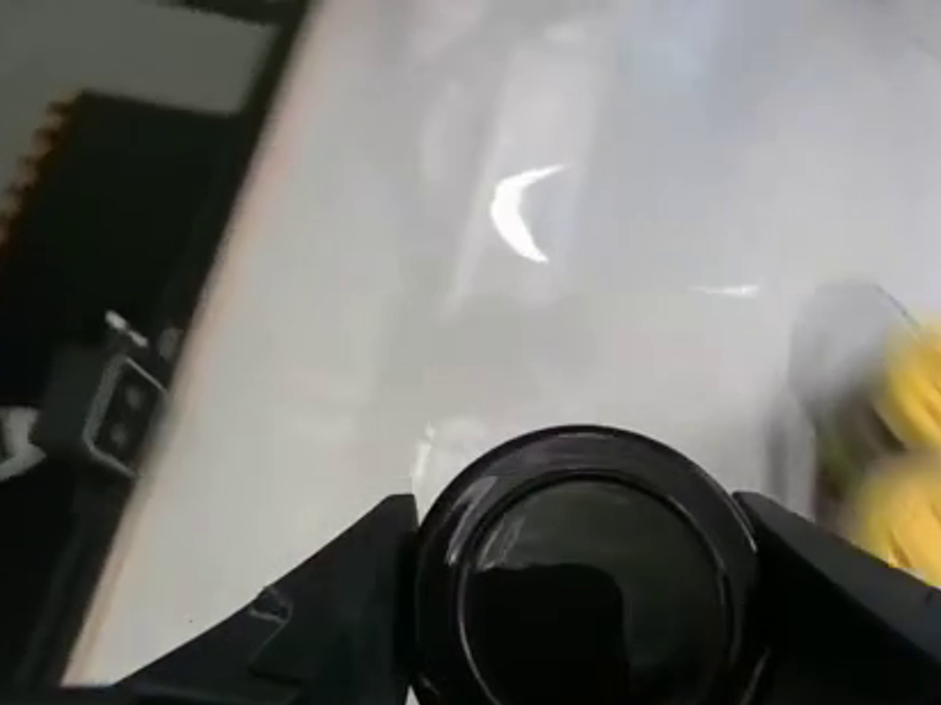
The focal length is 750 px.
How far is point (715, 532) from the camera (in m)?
0.09
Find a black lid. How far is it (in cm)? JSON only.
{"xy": [591, 644], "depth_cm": 8.9}
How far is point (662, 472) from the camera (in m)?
0.10
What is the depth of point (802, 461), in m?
0.37
